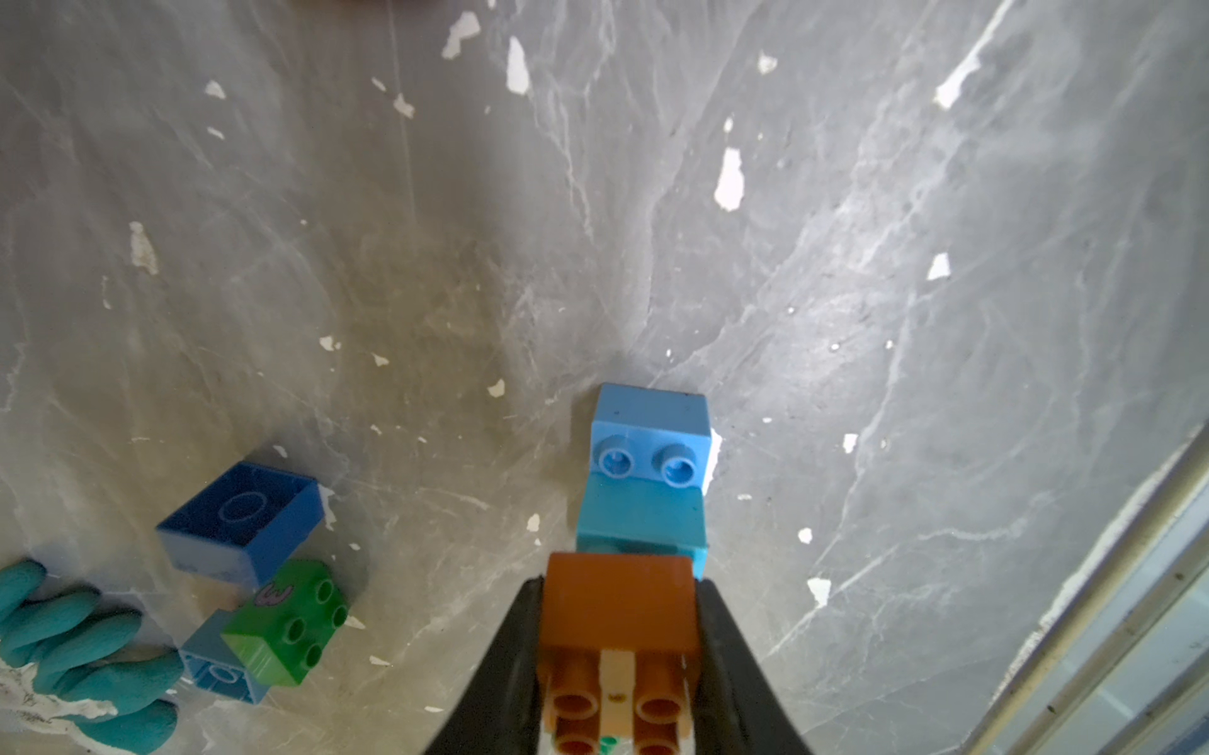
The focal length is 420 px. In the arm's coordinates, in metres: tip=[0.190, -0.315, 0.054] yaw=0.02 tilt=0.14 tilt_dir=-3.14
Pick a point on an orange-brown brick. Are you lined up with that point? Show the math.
Orange-brown brick: at (618, 614)
Spot straight below the gripper: (607, 604)
Gap right in the picture ~ 0.003 m
Gap up in the picture ~ 0.012 m, after correcting for the viewing angle (in raw pixels, the point is below the landing spot)
Picture right, in the arm's axes = (cos(yaw), sin(yaw)) = (cos(0.02), sin(0.02)) = (1.000, 0.020)
Picture up, in the arm's axes = (-sin(yaw), cos(yaw)) = (-0.020, 1.000)
Move = gap right * picture right + gap up * picture up = 0.003 * (1.000, 0.020) + 0.012 * (-0.020, 1.000) = (0.003, 0.012) m
New position = tip + move = (0.190, -0.315) + (0.003, 0.012) = (0.193, -0.303) m
Distance to move = sqrt(0.003**2 + 0.012**2) = 0.012 m
Lined up (within 0.02 m)? 0.012 < 0.02, so yes
